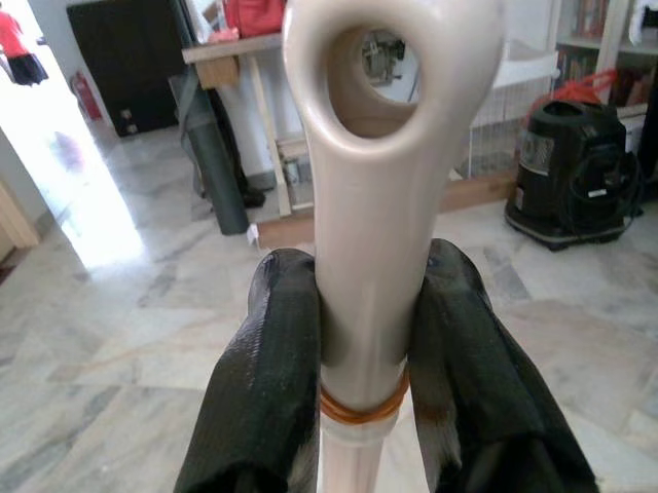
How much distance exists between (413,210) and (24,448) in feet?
4.231

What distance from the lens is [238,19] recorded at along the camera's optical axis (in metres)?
1.390

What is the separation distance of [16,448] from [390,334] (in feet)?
4.216

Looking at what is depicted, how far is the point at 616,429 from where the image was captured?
842 millimetres

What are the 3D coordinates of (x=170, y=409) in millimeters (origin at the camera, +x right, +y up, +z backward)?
(-404, -404, -1030)

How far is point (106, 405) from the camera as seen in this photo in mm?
1067

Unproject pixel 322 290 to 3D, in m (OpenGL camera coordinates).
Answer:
(-0.002, -0.009, -0.080)

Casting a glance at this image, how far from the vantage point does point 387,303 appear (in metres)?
0.076

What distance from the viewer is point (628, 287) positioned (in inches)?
44.92

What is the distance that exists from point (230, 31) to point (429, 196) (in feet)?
5.083

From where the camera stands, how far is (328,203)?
0.068m

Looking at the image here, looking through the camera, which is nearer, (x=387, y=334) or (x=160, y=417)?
(x=387, y=334)

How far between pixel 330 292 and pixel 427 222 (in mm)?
23

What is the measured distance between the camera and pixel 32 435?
1.020 metres

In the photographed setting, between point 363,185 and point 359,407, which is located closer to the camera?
point 363,185

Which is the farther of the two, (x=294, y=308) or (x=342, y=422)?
(x=342, y=422)

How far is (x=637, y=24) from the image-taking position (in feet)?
3.804
